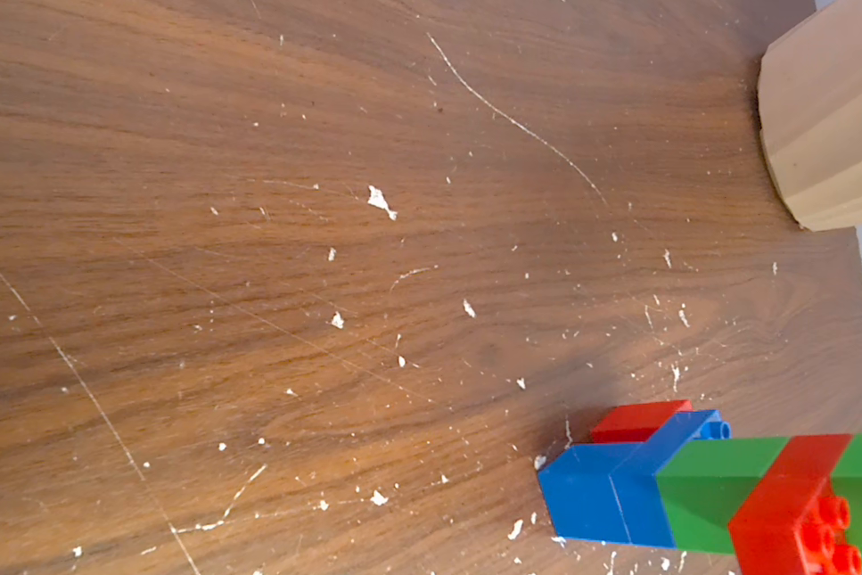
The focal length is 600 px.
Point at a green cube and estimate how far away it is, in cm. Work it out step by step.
Position in the image: (710, 476)
Endpoints: (678, 548), (731, 439)
Size in pixels = sqrt((731 - 678)^2 + (548 - 439)^2) = 121 px
Actual size: about 4.6 cm
Distance = focal length * actual size / size in pixels = 600 * 4.6 / 121 = 22.8 cm
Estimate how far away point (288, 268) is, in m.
0.221
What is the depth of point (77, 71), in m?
0.186
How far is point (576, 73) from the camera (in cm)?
34.3
